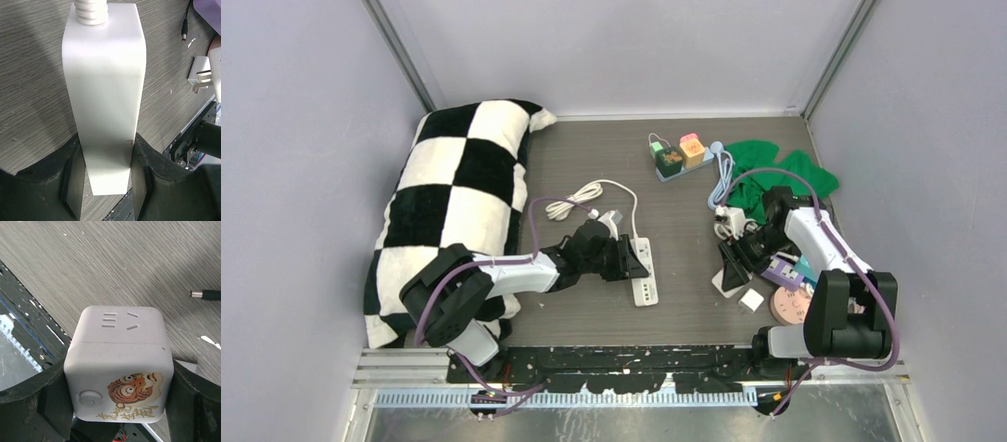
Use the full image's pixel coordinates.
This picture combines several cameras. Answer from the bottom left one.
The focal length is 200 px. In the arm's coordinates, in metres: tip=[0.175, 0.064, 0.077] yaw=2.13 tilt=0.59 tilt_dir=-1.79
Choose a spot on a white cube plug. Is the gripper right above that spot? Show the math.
White cube plug: at (119, 359)
Going straight down, the gripper lands at: (151, 322)
Gap right in the image ≈ 0.019 m (measured parallel to the ground, though from here the point appears left of the landing spot)
Gap up in the image ≈ 0.029 m (measured parallel to the ground, though from here the point appears below the landing spot)
Image right, in the arm's axes = (cos(yaw), sin(yaw)) = (cos(2.13), sin(2.13)) = (-0.531, 0.848)
Image up, in the arm's axes = (-sin(yaw), cos(yaw)) = (-0.848, -0.531)
Move = gap right × image right + gap up × image up = 0.019 × (-0.531, 0.848) + 0.029 × (-0.848, -0.531) = (-0.035, 0.001) m
New position = tip + move = (0.175, 0.064) + (-0.035, 0.001) = (0.140, 0.065) m
Length of the move = √((-0.035)² + 0.001²) = 0.035 m
Lined up (within 0.02 m)? 0.035 ≥ 0.02, so no
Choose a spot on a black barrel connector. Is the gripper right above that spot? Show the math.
Black barrel connector: at (206, 295)
Going straight down, the gripper lands at: (151, 322)
Gap right in the image ≈ 0.049 m
Gap up in the image ≈ 0.039 m
Image right, in the arm's axes = (cos(yaw), sin(yaw)) = (cos(2.13), sin(2.13)) = (-0.531, 0.848)
Image up, in the arm's axes = (-sin(yaw), cos(yaw)) = (-0.848, -0.531)
Move = gap right × image right + gap up × image up = 0.049 × (-0.531, 0.848) + 0.039 × (-0.848, -0.531) = (-0.059, 0.021) m
New position = tip + move = (0.175, 0.064) + (-0.059, 0.021) = (0.116, 0.085) m
Length of the move = √((-0.059)² + 0.021²) = 0.063 m
Lined up (within 0.02 m)? 0.063 ≥ 0.02, so no
